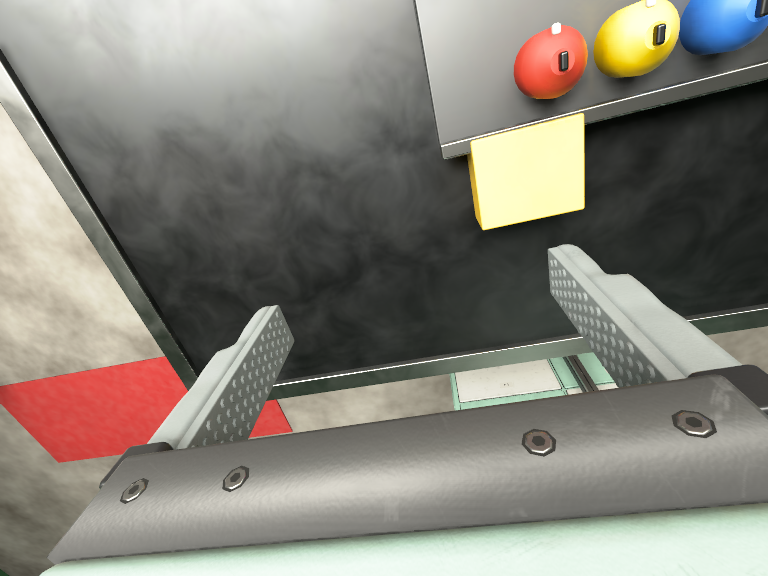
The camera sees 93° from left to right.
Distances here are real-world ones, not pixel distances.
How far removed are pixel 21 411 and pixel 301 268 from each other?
2.327m

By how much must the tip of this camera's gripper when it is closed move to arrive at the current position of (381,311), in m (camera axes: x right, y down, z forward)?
(-0.014, 0.024, 0.281)

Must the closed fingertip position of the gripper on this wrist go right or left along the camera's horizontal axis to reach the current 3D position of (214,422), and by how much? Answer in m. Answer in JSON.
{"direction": "left", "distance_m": 0.059}

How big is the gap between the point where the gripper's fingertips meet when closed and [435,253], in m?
0.250

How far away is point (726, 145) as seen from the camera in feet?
1.077

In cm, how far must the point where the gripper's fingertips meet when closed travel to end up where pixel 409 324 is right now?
29.1

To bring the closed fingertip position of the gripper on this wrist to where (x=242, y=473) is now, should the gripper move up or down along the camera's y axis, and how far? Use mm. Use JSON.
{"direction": "down", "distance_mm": 28}

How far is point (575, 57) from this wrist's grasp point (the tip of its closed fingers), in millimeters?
226

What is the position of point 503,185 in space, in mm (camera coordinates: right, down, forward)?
(104, -90, 318)

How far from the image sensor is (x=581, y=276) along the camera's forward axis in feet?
0.377

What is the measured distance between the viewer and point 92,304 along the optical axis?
1.504 meters

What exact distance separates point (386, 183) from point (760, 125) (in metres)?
0.333

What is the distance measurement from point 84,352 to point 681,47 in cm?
212.3

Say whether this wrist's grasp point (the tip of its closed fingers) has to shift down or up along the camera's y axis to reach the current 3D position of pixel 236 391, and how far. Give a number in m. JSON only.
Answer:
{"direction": "down", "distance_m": 0.029}

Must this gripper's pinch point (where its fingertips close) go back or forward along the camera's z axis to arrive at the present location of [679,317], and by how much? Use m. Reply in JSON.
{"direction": "back", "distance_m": 0.065}

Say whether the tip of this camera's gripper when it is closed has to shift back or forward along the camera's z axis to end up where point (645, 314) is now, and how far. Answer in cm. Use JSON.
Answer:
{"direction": "back", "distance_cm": 6.1}

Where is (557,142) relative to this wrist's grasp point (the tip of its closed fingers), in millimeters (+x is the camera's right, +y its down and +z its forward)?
(132, -124, 147)

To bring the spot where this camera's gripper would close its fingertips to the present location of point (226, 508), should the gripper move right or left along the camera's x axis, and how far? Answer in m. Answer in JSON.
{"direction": "left", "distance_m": 0.036}

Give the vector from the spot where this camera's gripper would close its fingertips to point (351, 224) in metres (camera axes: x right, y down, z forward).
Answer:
(-0.045, -0.072, 0.233)

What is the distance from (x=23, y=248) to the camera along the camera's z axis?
55.13 inches
